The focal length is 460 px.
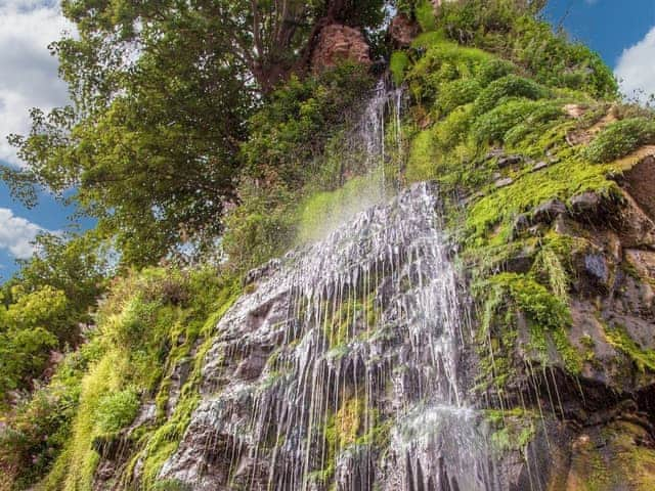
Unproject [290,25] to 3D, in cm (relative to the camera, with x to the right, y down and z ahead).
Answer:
(-131, -775, 1602)

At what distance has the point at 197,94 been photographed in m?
14.0

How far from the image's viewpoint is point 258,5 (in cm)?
1505

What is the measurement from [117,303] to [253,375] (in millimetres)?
4930

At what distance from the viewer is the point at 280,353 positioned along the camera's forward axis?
20.4 ft

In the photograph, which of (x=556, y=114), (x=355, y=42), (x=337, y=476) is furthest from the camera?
(x=355, y=42)

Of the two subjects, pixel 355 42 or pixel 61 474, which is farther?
pixel 355 42

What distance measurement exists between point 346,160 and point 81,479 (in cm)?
805

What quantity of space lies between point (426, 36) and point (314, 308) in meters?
9.76

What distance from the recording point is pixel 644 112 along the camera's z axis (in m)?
6.24

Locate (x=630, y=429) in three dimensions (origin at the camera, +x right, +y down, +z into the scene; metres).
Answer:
(2.74, 1.66, 4.11)

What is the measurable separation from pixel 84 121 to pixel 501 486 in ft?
47.7

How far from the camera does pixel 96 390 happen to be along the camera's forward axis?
819 cm

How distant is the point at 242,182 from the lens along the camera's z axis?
1150cm

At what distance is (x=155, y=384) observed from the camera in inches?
290

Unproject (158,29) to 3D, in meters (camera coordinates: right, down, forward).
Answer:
(-5.07, -6.48, 13.66)

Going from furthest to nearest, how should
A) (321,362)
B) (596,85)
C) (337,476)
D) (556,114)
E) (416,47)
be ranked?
(416,47) → (596,85) → (556,114) → (321,362) → (337,476)

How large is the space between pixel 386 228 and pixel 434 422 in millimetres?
3310

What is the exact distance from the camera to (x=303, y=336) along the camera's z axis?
247 inches

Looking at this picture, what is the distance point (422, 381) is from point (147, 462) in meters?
3.87

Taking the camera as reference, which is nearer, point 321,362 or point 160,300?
point 321,362

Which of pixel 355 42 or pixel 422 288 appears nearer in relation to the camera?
pixel 422 288

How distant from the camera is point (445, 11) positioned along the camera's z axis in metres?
13.0
